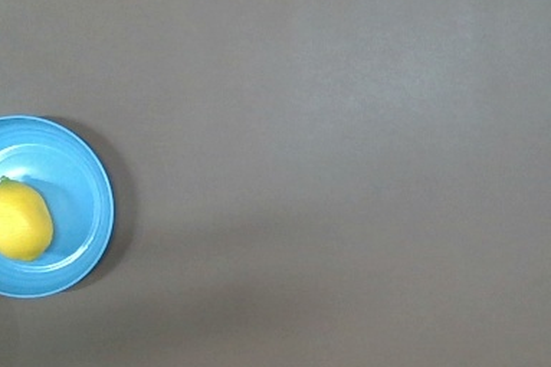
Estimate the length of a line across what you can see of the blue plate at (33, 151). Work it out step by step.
Physical span ≈ 19.8 cm
Opposite edges: (22, 115), (22, 297)
Apparent span = 297 - 115 = 182 px
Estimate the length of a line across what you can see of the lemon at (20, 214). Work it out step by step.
Physical span ≈ 7.7 cm
Opposite edges: (6, 256), (30, 185)
Apparent span = √((30 - 6)² + (256 - 185)²) = 75 px
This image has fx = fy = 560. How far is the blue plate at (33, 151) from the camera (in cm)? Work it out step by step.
Distance = focal length × physical span / apparent span = 560 × 19.8 / 182 = 60.9 cm
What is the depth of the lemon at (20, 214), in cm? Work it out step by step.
Distance = focal length × physical span / apparent span = 560 × 7.7 / 75 = 57.5 cm
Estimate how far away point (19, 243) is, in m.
0.56
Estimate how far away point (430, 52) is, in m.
0.61
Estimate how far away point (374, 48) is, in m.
0.61
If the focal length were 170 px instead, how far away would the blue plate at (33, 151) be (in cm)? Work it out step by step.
Distance = focal length × physical span / apparent span = 170 × 19.8 / 182 = 18.5 cm
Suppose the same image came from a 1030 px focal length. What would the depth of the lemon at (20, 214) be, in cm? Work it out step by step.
Distance = focal length × physical span / apparent span = 1030 × 7.7 / 75 = 105.7 cm
